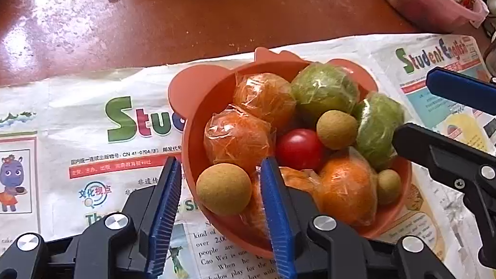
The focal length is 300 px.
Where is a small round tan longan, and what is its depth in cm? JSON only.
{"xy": [223, 189], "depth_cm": 13.0}
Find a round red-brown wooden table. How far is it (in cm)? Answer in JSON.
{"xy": [170, 4], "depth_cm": 26.9}
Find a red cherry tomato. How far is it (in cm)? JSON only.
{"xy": [299, 148], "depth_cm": 16.4}
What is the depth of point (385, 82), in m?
0.252
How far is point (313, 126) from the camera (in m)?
0.182
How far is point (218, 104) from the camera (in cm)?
18.2
